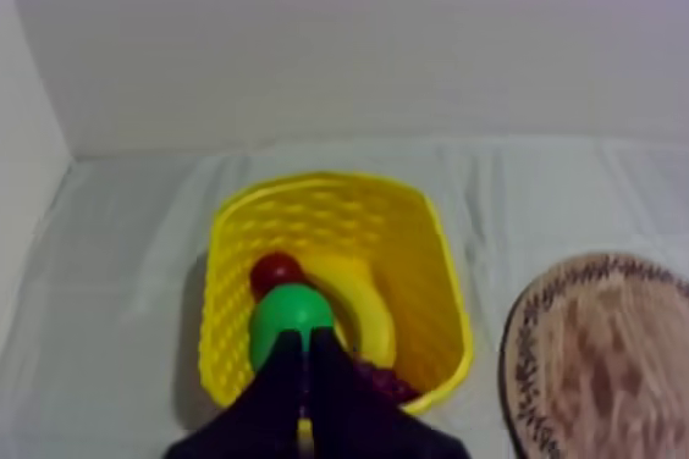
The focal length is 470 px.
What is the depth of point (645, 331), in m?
0.375
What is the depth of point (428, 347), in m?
0.366
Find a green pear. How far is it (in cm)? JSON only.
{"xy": [287, 310], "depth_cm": 39.1}
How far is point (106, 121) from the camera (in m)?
0.632
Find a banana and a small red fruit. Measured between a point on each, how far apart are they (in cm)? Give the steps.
Banana: at (367, 310), depth ≈ 41.3 cm
Small red fruit: at (275, 272), depth ≈ 43.6 cm
Gap in the image plane ≈ 8.8 cm
Depth gap = 43.6 - 41.3 = 2.3 cm
Total distance = sqrt(gap in the image plane^2 + depth gap^2) = sqrt(8.8^2 + 2.3^2) = 9.1 cm
